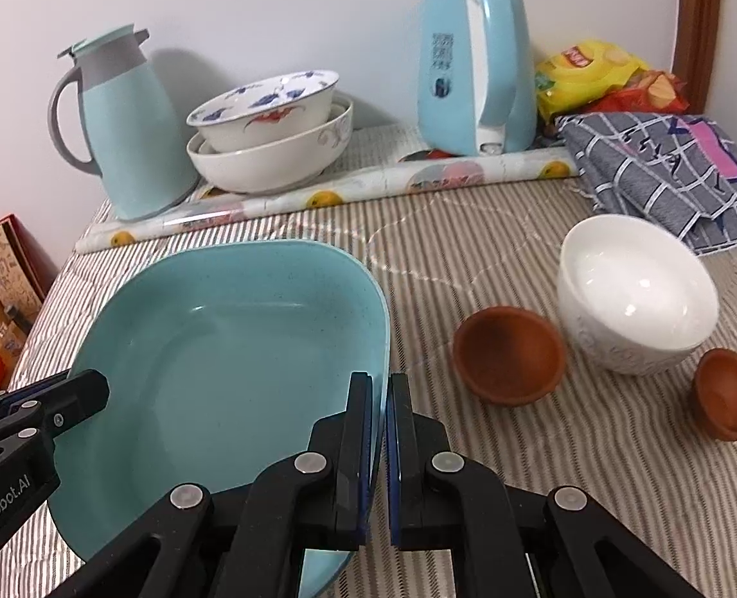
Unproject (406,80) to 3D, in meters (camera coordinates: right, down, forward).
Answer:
(0.051, -0.301, 0.484)

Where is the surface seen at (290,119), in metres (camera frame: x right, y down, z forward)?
(-0.077, -0.174, 0.351)

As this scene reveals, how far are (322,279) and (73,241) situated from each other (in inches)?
28.03

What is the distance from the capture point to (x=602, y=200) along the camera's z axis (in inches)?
13.01

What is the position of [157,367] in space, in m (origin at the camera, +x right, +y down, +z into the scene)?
(-0.098, 0.033, 0.164)

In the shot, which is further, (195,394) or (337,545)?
(195,394)

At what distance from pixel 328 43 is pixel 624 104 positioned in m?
0.39

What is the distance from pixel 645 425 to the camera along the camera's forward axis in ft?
0.67

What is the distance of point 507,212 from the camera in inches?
14.18

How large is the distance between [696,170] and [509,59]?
0.26 meters

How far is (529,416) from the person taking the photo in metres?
0.23

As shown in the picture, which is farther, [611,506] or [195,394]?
[611,506]

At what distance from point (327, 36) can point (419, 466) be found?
1.714 feet

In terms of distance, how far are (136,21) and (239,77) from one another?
183 mm

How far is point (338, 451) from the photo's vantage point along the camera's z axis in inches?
3.25

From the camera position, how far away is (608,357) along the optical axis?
8.02 inches

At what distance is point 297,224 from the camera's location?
38.3cm

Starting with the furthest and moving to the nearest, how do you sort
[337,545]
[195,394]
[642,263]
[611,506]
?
[642,263] > [611,506] > [195,394] > [337,545]

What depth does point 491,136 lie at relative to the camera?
38.1cm

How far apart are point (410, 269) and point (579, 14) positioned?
485 millimetres

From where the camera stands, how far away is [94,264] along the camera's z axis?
395 mm

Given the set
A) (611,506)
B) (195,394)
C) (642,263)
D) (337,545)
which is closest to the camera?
(337,545)

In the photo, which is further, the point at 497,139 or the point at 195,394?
the point at 497,139
